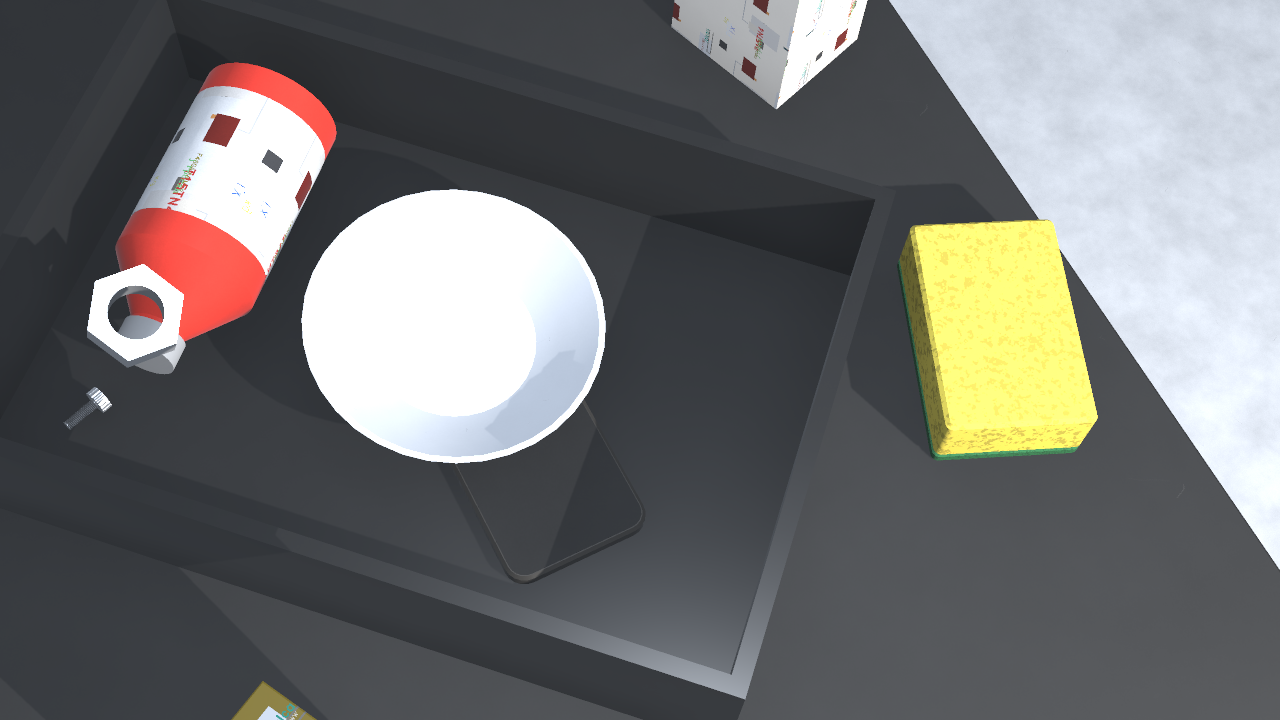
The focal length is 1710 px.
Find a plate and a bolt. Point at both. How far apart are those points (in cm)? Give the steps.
Plate: at (453, 326), depth ≈ 82.9 cm
Bolt: at (88, 408), depth ≈ 80.9 cm
Gap in the image plane ≈ 17.5 cm
Depth gap = 82.9 - 80.9 = 2.0 cm
Straight-line distance = √(gap in the image plane² + depth gap²) = √(17.5² + 2.0²) = 17.6 cm
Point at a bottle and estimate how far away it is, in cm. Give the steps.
Position in the image: (224, 200)
Edges: (146, 188), (278, 254)
Span in pixels = √((278 - 146)² + (254 - 188)²) = 148 px
True span ≈ 6.8 cm
Distance = focal length · true span / span in pixels = 1710 · 6.8 / 148 = 78.6 cm
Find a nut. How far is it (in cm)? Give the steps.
Position in the image: (135, 285)
Edges: (127, 367), (143, 264)
Span in pixels = √((143 - 127)² + (367 - 264)²) = 104 px
True span ≈ 4.7 cm
Distance = focal length · true span / span in pixels = 1710 · 4.7 / 104 = 77.3 cm
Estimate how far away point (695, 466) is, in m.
0.820
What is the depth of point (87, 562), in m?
0.785
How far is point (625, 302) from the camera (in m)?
0.860
